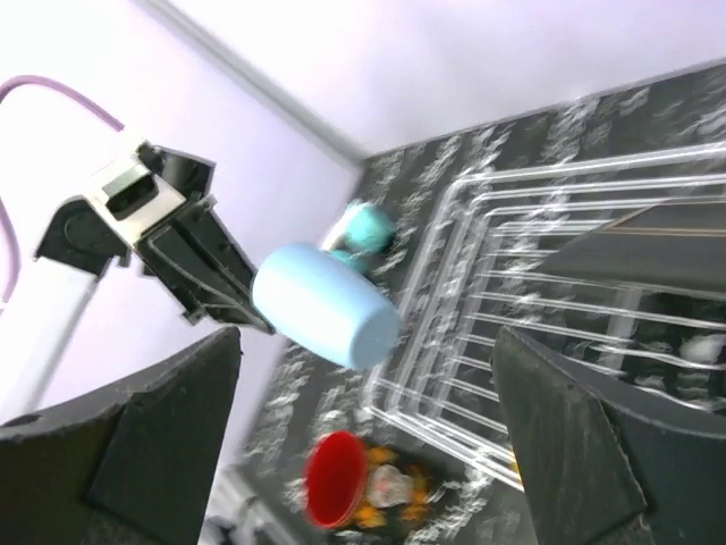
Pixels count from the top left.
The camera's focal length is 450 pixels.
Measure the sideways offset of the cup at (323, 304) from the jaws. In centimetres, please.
Left by 2.9 cm
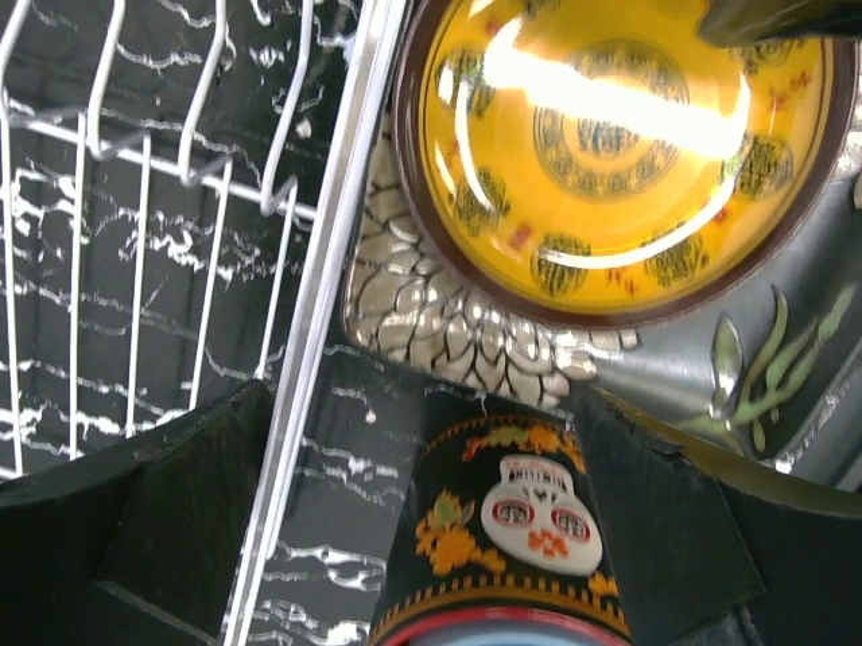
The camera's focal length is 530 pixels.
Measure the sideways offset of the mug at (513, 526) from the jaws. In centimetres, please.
Right by 3.0 cm
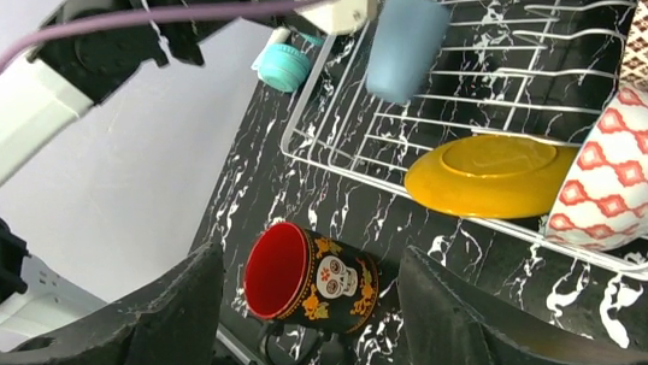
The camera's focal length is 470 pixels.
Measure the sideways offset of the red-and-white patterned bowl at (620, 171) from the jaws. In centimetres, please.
Right by 17.6 cm
